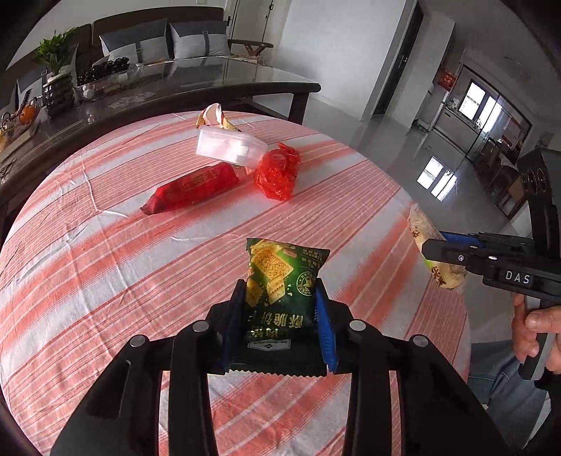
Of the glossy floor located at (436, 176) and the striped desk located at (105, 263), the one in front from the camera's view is the striped desk.
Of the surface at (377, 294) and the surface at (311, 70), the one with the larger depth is the surface at (311, 70).
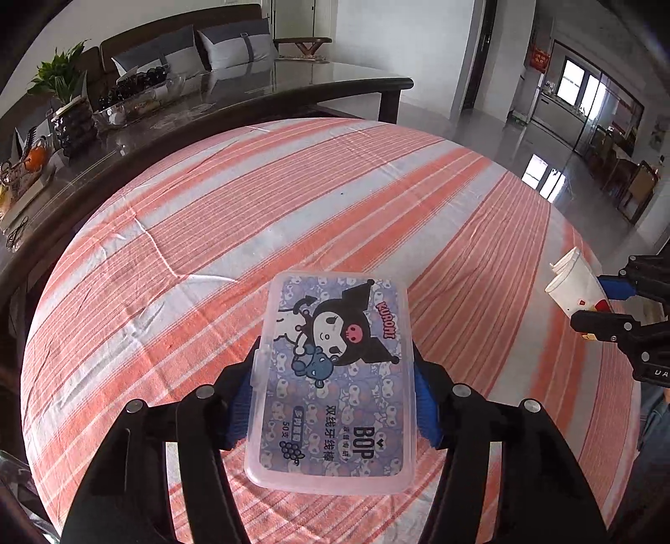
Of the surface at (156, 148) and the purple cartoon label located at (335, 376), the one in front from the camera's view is the purple cartoon label located at (335, 376).
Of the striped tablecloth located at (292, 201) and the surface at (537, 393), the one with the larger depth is the striped tablecloth located at (292, 201).
